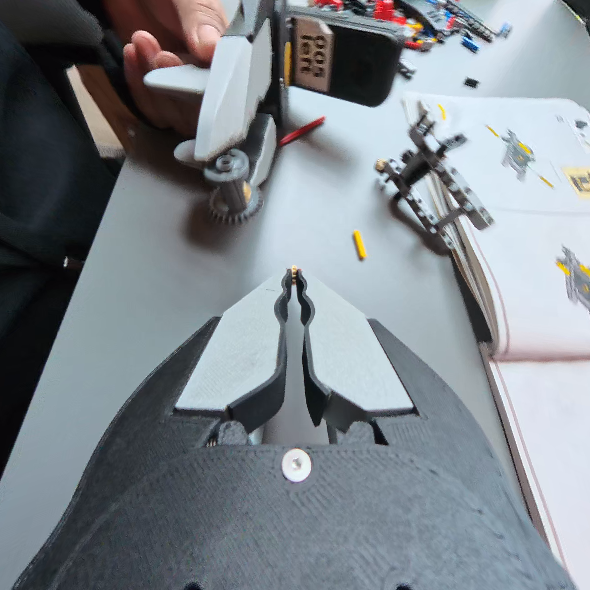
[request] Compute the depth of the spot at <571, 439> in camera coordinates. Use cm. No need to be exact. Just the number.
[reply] 15
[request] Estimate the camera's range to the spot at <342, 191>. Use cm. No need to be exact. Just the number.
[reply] 21
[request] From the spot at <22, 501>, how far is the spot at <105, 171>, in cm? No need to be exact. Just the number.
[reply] 22
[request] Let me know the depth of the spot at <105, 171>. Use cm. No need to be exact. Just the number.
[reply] 21
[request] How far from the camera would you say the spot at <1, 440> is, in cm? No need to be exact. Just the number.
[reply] 14
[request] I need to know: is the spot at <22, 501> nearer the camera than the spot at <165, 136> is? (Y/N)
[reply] Y
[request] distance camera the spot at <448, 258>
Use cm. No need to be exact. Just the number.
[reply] 19
